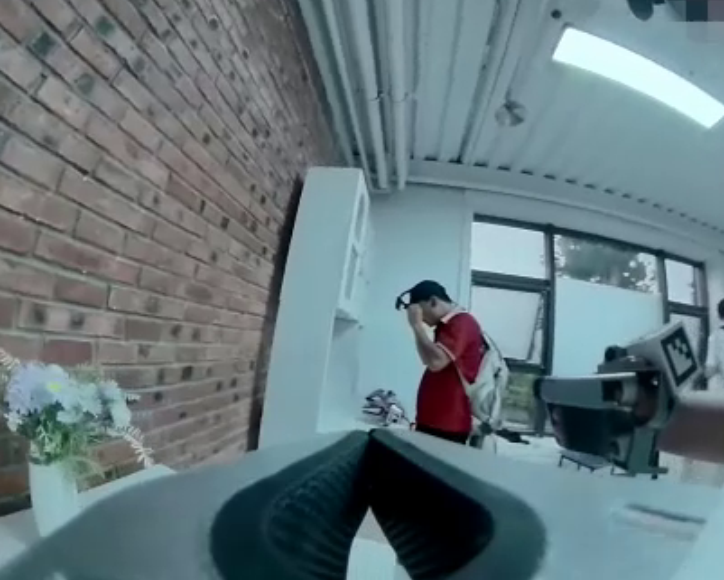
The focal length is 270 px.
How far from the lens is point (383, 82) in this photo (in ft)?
4.558

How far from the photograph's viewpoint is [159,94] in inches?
18.62

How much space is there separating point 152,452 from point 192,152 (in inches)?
31.64

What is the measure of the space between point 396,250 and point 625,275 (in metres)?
2.725

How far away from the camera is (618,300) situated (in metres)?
2.339

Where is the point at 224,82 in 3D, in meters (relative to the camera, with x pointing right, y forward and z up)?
(-0.414, 0.666, 0.627)

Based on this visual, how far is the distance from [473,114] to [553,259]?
1.678 meters

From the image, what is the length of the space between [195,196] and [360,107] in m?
1.347

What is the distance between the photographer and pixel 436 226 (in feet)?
8.089

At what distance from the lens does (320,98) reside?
1392 millimetres

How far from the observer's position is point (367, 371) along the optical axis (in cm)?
223.8

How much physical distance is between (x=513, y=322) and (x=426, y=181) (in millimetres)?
1639

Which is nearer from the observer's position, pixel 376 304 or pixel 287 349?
pixel 287 349

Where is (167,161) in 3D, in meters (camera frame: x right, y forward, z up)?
(-0.470, 0.550, 0.312)

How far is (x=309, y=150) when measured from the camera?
4.514ft

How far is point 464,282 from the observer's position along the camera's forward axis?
7.653 feet

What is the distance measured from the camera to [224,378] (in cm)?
89.1

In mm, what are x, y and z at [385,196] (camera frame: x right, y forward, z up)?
(225, 2578, 918)

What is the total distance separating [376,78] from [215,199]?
1.245 m

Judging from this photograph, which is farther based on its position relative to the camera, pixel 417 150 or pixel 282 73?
pixel 417 150

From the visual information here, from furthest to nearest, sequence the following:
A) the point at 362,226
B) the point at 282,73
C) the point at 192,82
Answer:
1. the point at 362,226
2. the point at 282,73
3. the point at 192,82

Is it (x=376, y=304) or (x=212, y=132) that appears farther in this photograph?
(x=376, y=304)

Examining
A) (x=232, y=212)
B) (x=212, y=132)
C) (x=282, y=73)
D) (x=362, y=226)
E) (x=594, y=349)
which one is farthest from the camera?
(x=594, y=349)
